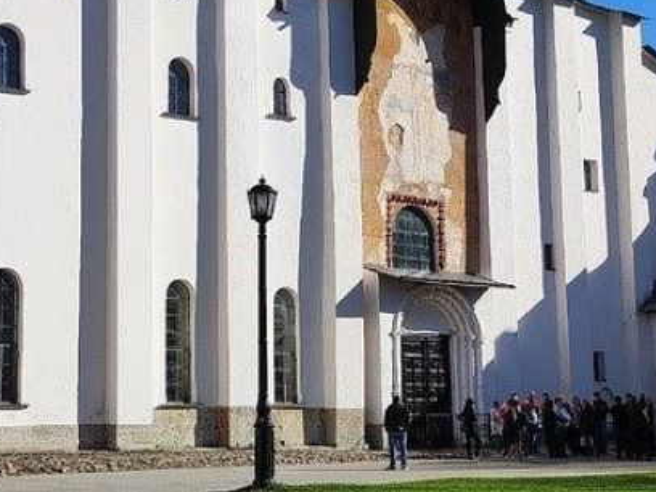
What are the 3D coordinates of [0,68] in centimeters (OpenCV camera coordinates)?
(-566, -307, 2592)

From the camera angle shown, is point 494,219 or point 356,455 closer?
point 356,455

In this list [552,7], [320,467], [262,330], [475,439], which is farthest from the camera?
[552,7]

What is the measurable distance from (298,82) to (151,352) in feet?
21.9

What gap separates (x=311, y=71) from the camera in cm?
3044

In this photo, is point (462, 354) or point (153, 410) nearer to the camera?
point (153, 410)

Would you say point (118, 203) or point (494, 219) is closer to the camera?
point (118, 203)

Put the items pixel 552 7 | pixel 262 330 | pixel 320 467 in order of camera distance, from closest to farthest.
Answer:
pixel 262 330 < pixel 320 467 < pixel 552 7

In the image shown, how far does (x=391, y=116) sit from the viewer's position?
31.8 m

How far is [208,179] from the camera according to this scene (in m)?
28.4

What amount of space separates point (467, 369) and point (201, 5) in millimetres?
9744

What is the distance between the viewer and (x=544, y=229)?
3486 centimetres

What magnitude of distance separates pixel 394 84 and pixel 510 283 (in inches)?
201

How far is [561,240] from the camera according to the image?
34.9 metres

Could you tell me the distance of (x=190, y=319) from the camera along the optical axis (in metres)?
27.9

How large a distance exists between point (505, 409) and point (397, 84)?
23.7 ft

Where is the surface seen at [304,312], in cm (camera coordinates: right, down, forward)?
(-46, 129, 2965)

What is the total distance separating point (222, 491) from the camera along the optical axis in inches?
682

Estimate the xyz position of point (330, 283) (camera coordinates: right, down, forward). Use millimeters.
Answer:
(43, 732, 29686)

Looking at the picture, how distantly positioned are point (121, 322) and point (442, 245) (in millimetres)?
8836

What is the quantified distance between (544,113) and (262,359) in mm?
19713

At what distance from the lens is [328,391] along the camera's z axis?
97.2ft

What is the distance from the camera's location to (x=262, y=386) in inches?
667
